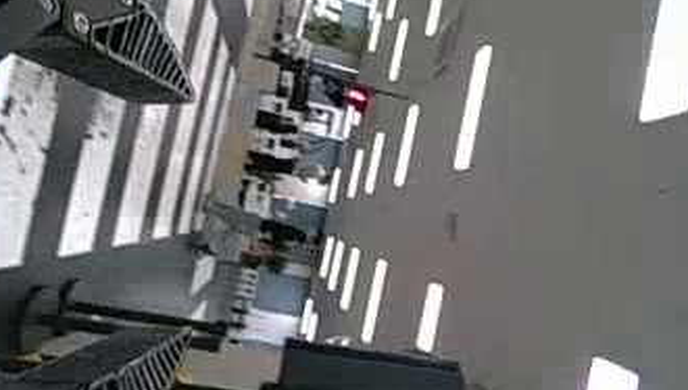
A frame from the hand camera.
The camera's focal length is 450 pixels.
How far is the point at (334, 1) from where the picture was taken?
[A] 2634 cm
[B] 833 cm
[C] 1794 cm
[D] 1222 cm
[D]
How far back from the lens is the point at (192, 78)?
[A] 684 cm
[B] 412 cm
[C] 1136 cm
[B]
Need the farther of the point at (205, 199) and the point at (486, 328) from the camera.
[A] the point at (486, 328)
[B] the point at (205, 199)
[B]
